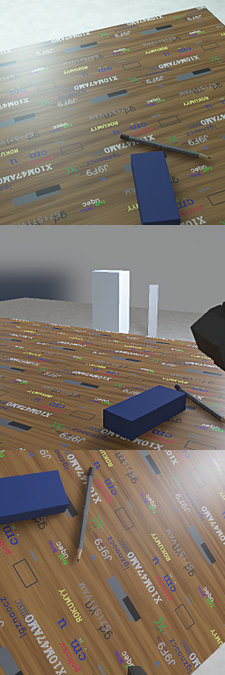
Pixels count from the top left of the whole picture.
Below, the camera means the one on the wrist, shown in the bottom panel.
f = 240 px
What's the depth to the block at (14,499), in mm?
approx. 266 millimetres
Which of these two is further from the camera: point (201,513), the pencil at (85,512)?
point (201,513)
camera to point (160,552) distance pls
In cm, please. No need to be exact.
approx. 37 centimetres
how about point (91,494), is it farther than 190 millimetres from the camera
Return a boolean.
true
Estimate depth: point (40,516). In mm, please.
approx. 301 millimetres
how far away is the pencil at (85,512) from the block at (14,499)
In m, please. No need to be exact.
approx. 0.10 metres
